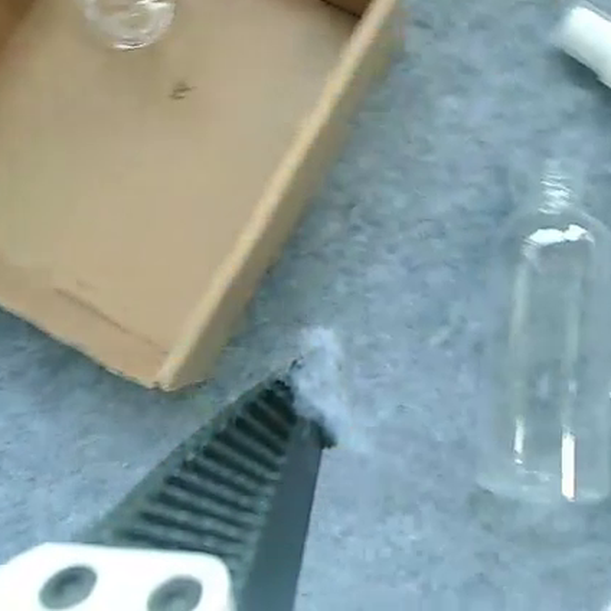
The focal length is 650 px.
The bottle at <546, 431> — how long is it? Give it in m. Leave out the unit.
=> 0.122
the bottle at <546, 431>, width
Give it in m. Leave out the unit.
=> 0.042
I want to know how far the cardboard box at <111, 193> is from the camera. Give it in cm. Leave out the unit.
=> 26.2
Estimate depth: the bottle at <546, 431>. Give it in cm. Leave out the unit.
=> 23.0
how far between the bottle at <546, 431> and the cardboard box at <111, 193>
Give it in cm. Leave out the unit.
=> 19.1
